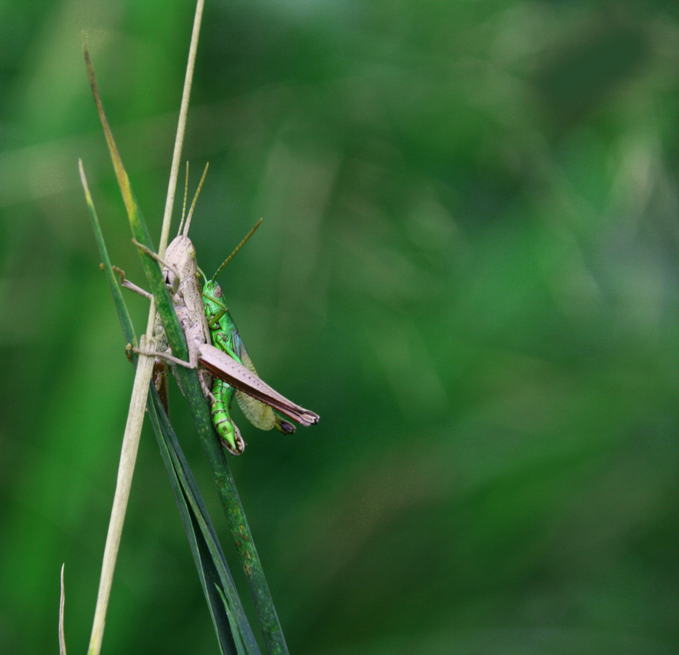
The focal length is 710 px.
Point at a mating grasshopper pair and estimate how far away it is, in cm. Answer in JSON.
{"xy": [214, 345], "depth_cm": 8.2}
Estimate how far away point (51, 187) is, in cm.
9.1
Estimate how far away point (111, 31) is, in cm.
9.0
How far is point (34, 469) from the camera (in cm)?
8.6
